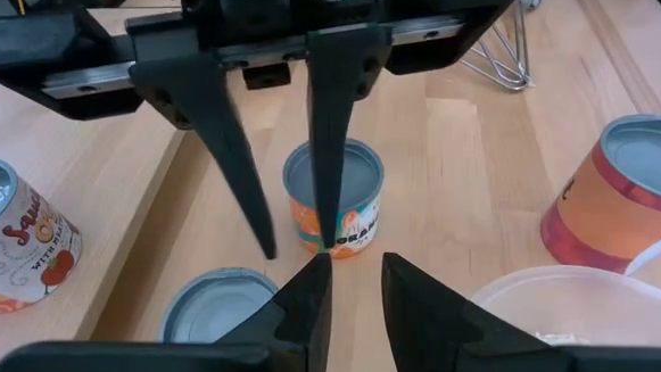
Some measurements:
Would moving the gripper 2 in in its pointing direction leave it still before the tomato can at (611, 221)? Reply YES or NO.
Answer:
YES
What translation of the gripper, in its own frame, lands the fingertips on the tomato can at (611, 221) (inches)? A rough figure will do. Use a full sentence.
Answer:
The fingertips will meet the tomato can at (611, 221) after a gripper-frame move of 6 in to the right, 1 in down and 4 in forward.
